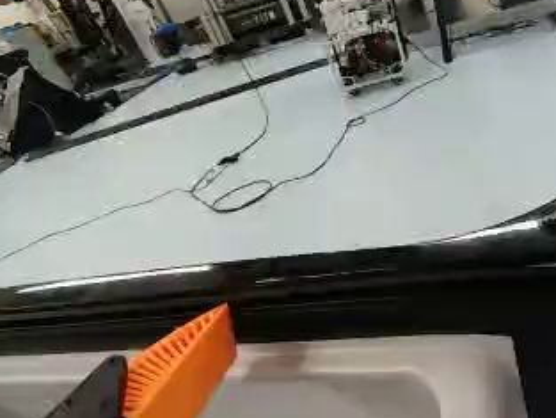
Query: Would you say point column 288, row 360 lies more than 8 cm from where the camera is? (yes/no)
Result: Yes
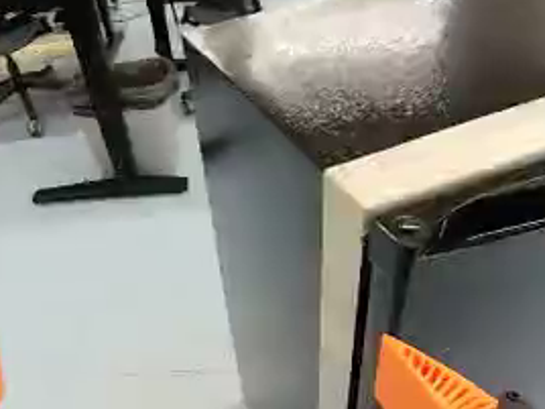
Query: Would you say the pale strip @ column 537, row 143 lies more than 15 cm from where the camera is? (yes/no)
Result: Yes
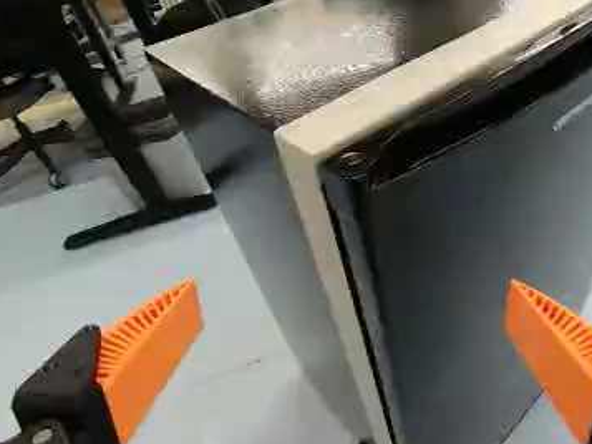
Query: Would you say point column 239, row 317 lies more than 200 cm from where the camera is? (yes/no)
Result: No
